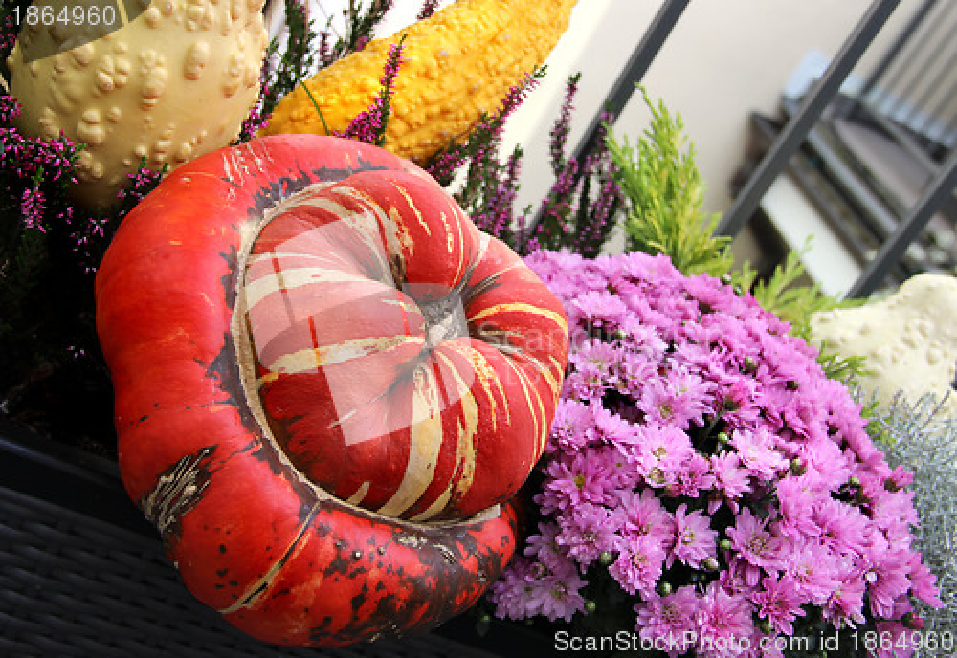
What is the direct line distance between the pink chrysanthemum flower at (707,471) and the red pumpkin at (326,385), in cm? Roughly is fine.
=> 21
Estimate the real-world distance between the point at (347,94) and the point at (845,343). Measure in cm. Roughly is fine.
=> 39
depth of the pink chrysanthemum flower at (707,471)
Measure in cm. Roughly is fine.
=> 51
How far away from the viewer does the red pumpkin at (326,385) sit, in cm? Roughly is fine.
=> 41
